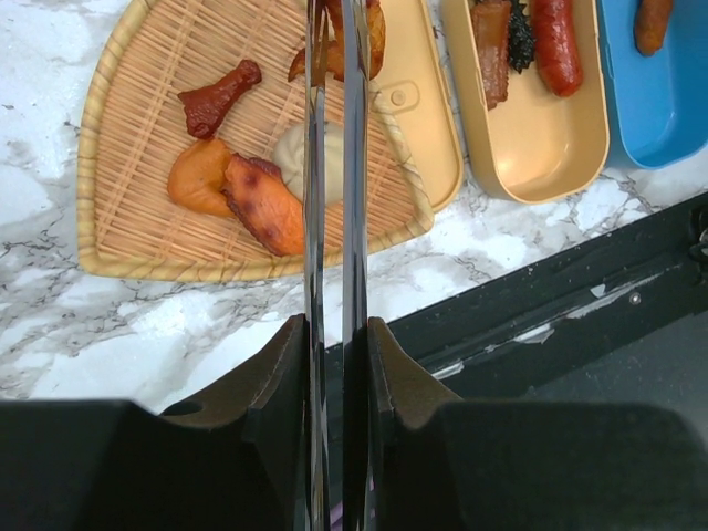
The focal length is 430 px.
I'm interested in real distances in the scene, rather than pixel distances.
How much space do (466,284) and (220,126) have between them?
237mm

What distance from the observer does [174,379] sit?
339 mm

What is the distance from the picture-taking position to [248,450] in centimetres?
6.6

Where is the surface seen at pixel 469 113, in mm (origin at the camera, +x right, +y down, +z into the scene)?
(85, -119, 328)

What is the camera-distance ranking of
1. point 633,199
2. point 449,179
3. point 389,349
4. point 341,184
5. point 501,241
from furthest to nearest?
point 633,199, point 501,241, point 449,179, point 341,184, point 389,349

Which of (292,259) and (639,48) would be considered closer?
(292,259)

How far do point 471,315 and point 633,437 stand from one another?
0.370 meters

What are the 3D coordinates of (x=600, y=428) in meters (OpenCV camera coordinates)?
(0.018, 0.012, 0.032)

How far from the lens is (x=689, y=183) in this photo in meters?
0.419

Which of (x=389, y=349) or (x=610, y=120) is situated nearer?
(x=389, y=349)

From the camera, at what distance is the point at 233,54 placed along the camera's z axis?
0.286 m

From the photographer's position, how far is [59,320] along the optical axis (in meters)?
0.309

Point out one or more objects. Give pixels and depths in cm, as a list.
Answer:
- red sausage [553, 45]: 32.5 cm
- woven tray [134, 133]: 28.1 cm
- beige lid [426, 133]: 33.6 cm
- beige ball [297, 155]: 28.0 cm
- blue box [664, 100]: 38.5 cm
- beige box [531, 145]: 36.4 cm

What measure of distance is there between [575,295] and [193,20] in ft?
1.281

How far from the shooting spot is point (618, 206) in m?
0.405

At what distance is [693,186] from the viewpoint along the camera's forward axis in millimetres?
421

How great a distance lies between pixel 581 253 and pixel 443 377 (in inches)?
6.90

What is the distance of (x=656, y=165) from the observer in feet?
1.173
